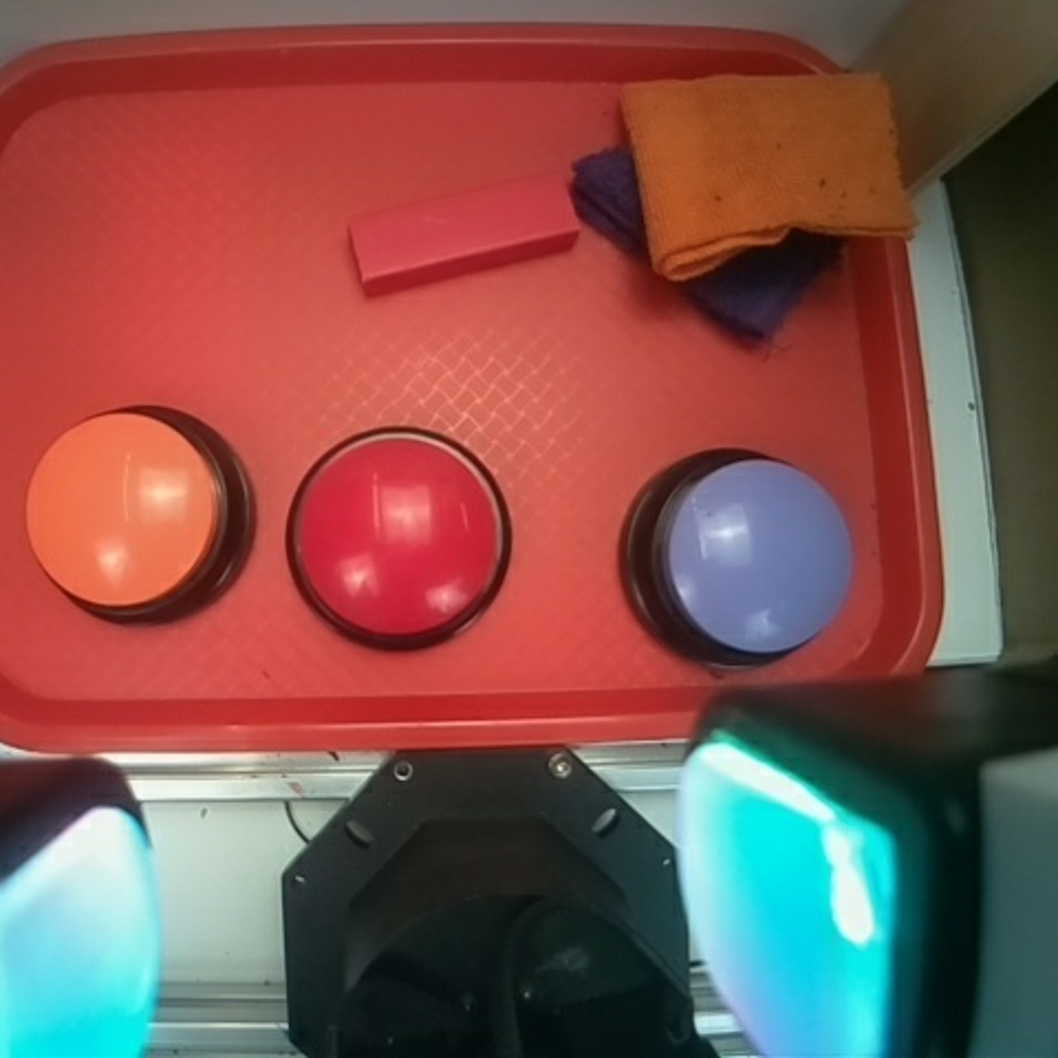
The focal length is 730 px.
I'm about to grab the orange cloth. How wide is it?
(a) 6.0 cm
(b) 10.3 cm
b
How far does the orange cloth lie from the point of view of this shot?
(a) 27.5 cm
(b) 55.8 cm
a
